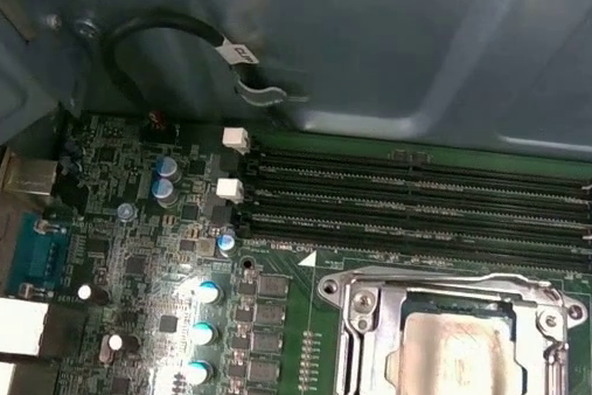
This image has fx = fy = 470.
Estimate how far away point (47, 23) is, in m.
0.126
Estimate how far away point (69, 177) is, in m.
0.168
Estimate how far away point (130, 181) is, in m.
0.184
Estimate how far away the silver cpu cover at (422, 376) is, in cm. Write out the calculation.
True span: about 8.2 cm
Endpoints: (337, 372), (566, 385)
Span in the image = sqrt((566 - 337)^2 + (385 - 372)^2) = 229 px
Distance = focal length * true span / span in the image = 470 * 8.2 / 229 = 16.8 cm
